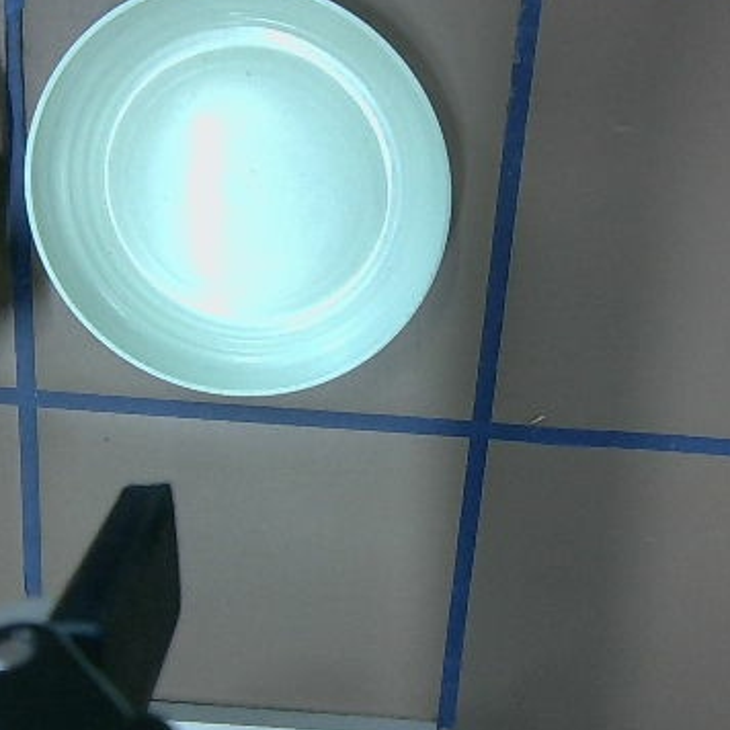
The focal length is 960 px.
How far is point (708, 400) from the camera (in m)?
0.498
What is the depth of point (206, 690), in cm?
55.8
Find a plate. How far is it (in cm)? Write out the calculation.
Position in the image: (238, 169)
Endpoints: (25, 185), (450, 185)
Apparent size = 450 − 25 = 425 px
Actual size ≈ 19.6 cm
Distance = focal length × actual size ÷ apparent size = 960 × 19.6 ÷ 425 = 44.3 cm
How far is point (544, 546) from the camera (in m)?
0.526
